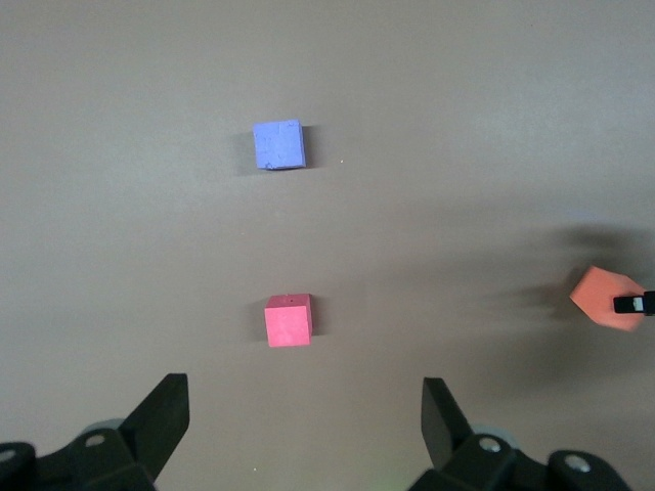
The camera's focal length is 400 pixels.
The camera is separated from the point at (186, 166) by 58.4 cm.
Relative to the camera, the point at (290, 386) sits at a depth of 64.1 cm.
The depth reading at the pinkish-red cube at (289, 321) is 56.3 cm.
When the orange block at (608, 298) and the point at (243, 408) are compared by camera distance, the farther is the point at (243, 408).
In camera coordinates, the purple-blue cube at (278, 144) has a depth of 52.0 cm.
